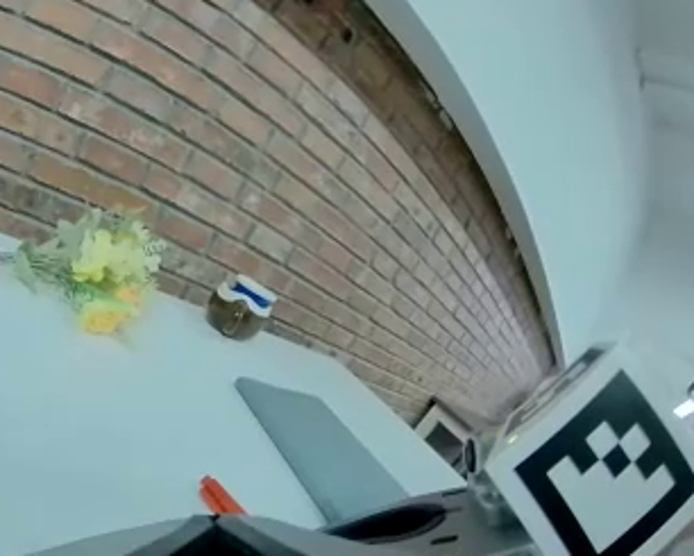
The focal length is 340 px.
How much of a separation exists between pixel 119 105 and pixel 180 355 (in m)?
0.438

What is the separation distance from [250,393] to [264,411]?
30 mm

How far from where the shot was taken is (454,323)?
1.416 metres

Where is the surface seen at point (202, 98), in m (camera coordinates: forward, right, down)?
(0.556, -0.229, -0.329)

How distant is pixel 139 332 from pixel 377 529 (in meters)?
0.304

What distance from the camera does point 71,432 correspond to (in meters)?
0.141

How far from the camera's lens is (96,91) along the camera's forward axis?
43.2 centimetres

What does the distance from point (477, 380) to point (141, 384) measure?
1894mm

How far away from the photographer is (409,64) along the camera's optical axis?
0.832 metres

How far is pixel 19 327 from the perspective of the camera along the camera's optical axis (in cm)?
18.4

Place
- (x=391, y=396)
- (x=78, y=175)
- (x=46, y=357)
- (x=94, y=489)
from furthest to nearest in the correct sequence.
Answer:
1. (x=391, y=396)
2. (x=78, y=175)
3. (x=46, y=357)
4. (x=94, y=489)

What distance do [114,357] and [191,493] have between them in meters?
0.150

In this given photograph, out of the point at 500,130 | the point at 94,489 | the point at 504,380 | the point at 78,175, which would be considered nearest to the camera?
the point at 94,489

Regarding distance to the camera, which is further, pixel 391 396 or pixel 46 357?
pixel 391 396

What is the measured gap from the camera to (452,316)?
138.3 centimetres

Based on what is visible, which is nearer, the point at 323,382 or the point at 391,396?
the point at 323,382

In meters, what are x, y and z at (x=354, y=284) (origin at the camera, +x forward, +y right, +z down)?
(0.967, 0.022, 0.018)

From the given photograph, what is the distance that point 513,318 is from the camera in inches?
71.47

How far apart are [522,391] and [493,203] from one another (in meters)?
1.937

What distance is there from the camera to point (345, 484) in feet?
0.963

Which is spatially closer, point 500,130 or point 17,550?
point 17,550

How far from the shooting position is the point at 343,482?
0.296m

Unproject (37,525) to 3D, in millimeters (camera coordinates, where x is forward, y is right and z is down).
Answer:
(81, -126, 106)
